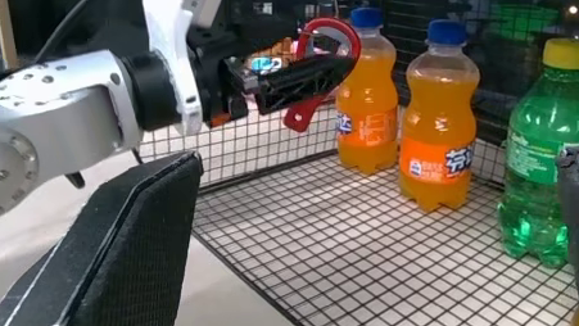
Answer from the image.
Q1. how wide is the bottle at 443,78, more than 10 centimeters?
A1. Nope.

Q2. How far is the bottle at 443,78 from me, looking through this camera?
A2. 39.6 centimeters from the camera.

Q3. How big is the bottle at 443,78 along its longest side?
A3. Somewhere around 15.9 centimeters.

